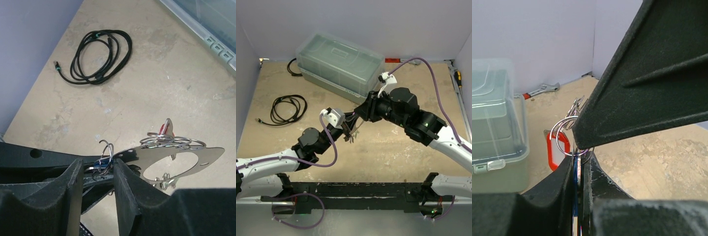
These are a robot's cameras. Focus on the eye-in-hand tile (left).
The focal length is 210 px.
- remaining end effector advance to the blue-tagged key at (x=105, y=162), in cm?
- 0.9 centimeters
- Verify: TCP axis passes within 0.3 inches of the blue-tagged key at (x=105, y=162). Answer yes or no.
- No
